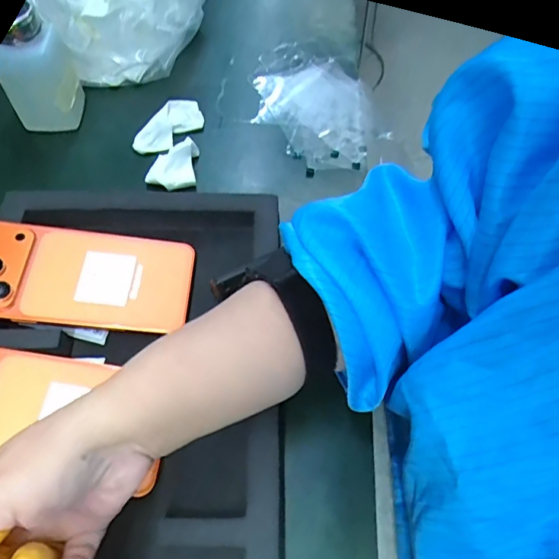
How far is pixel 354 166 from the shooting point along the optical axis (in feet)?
1.412

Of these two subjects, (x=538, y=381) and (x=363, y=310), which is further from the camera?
(x=363, y=310)

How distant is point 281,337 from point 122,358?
5.91 inches

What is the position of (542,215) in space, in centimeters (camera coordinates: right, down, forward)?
(9.5, -2.3, 16.7)

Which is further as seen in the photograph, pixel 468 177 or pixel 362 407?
pixel 362 407

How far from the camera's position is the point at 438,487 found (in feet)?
0.702

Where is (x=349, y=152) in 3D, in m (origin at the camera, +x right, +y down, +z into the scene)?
(0.066, -0.119, 0.435)

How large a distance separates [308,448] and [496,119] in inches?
8.64

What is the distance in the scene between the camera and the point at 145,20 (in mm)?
443

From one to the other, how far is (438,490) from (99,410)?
0.159m

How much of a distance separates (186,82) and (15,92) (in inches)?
6.18

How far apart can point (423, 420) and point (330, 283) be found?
77 millimetres

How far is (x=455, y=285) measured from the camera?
239 millimetres

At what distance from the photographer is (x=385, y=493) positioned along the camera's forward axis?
0.298m

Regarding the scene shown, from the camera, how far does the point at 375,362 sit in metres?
0.244

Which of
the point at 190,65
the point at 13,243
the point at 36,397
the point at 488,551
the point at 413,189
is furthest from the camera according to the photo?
the point at 190,65

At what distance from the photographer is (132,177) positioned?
0.414 metres

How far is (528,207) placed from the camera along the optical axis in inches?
6.66

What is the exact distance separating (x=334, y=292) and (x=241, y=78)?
0.334 metres

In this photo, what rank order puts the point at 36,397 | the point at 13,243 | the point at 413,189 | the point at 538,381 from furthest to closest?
the point at 13,243 → the point at 36,397 → the point at 413,189 → the point at 538,381

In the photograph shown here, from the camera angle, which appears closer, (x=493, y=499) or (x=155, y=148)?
(x=493, y=499)

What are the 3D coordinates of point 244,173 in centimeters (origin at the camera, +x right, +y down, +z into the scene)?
(-3.4, -10.5, 45.7)

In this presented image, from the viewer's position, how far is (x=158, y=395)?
21.8 centimetres
